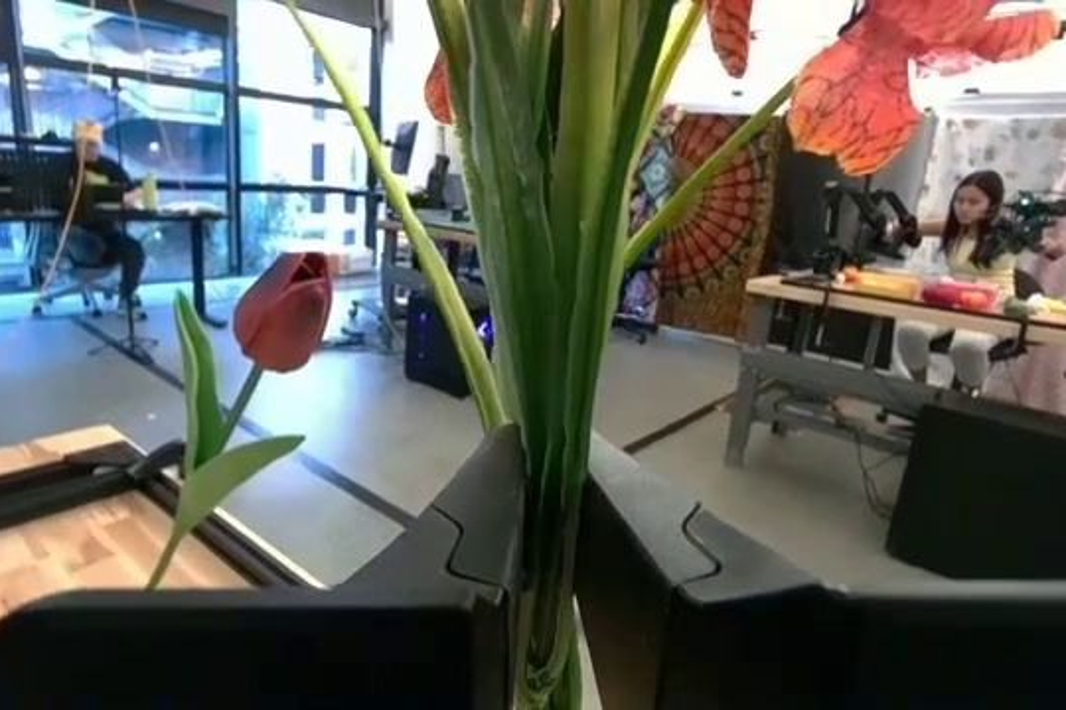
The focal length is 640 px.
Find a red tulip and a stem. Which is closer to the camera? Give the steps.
Red tulip: at (285, 304), depth ≈ 22.6 cm
Stem: at (241, 397), depth ≈ 26.3 cm
Depths: 22.6 < 26.3
Closer to the camera: red tulip
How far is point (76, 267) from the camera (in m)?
3.638
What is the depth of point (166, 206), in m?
3.970
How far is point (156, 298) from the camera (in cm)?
414.2
